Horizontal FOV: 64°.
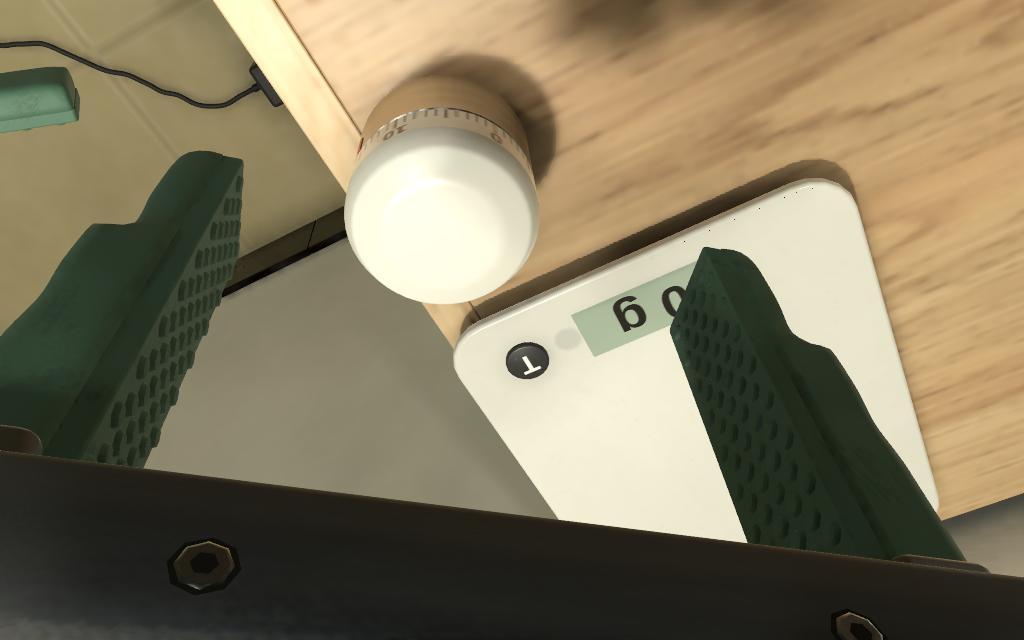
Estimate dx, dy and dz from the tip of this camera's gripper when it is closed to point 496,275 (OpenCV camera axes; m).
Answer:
(0.002, -0.002, 0.114)

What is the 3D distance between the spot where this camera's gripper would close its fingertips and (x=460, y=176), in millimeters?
97

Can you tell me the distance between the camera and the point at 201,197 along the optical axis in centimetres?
12.5

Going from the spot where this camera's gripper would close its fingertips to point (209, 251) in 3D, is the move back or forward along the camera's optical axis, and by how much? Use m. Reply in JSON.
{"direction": "back", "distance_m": 0.032}

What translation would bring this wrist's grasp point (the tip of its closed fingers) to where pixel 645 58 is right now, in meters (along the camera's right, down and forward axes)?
(0.054, -0.079, 0.137)

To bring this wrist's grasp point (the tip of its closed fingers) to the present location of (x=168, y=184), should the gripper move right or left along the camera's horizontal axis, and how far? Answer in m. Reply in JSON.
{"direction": "left", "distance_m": 0.045}

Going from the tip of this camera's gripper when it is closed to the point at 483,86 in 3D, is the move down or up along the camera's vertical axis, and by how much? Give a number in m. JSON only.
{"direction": "up", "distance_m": 0.069}

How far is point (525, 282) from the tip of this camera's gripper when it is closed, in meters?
0.188

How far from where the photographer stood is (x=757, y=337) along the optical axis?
0.129 meters

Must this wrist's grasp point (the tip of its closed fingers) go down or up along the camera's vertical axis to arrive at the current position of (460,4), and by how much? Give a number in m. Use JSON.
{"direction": "up", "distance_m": 0.093}

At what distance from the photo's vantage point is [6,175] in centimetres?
116.4

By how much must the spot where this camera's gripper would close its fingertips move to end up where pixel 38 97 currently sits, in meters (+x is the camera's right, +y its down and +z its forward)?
(-0.116, -0.045, 0.062)

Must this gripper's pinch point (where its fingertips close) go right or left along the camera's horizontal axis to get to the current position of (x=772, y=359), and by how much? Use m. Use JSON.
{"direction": "right", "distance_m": 0.046}

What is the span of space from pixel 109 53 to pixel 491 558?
1.197m

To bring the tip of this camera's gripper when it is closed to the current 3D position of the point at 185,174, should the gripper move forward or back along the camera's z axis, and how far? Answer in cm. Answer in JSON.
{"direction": "back", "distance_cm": 2.3}

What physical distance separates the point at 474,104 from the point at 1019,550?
0.367 meters

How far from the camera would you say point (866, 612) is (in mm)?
68

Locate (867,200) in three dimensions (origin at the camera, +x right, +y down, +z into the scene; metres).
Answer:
(0.141, -0.047, 0.326)

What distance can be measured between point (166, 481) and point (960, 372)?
39.5 centimetres

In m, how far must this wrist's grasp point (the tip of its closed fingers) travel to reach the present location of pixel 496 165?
0.100
